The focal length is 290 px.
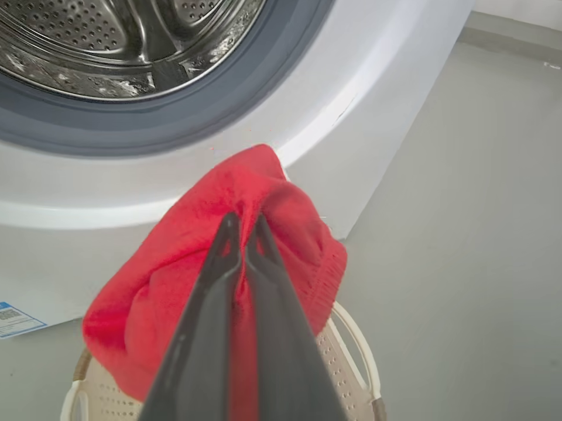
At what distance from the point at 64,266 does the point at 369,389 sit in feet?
1.210

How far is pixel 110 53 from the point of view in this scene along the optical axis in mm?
516

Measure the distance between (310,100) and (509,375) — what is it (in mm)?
534

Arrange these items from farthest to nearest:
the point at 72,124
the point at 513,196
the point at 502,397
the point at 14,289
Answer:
1. the point at 513,196
2. the point at 502,397
3. the point at 14,289
4. the point at 72,124

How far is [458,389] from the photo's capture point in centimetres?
46.5

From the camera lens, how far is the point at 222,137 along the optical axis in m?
0.290

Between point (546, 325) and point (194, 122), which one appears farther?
point (546, 325)

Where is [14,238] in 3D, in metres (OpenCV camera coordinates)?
(-0.263, 0.029, 0.255)

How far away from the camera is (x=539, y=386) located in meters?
0.479

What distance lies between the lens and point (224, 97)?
258 mm

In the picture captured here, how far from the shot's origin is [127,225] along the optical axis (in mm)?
305

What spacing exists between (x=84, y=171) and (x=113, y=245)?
0.336 ft

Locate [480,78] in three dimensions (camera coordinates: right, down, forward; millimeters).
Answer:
(734, -490, 1109)

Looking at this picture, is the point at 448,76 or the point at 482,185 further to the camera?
the point at 448,76

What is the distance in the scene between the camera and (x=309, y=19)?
23.0cm

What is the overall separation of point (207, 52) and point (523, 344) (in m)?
0.770

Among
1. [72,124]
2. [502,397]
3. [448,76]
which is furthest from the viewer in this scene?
[448,76]

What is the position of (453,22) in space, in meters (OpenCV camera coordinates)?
(0.156, -0.170, 0.267)

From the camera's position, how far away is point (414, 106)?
33.9 centimetres

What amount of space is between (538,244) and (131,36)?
3.077 feet

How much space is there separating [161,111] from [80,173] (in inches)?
3.93

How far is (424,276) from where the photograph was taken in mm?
579
